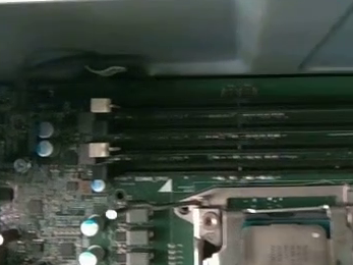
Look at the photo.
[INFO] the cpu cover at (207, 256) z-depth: 20 cm.
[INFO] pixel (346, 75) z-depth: 19 cm.
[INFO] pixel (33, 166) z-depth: 21 cm.
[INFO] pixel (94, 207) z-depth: 21 cm.
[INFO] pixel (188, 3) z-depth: 11 cm.
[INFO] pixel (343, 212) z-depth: 18 cm.
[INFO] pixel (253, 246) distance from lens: 19 cm.
